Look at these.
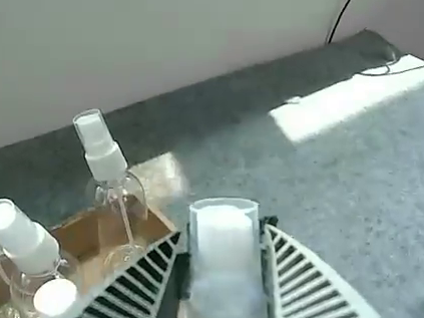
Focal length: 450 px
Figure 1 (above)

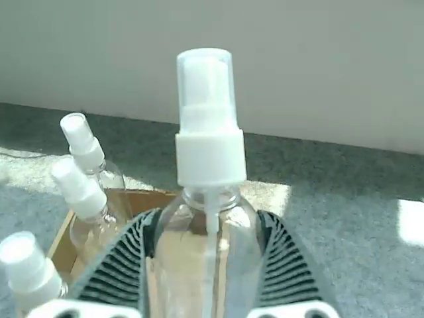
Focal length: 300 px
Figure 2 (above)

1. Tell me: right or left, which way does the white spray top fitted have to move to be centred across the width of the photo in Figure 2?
right
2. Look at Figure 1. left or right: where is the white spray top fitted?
left
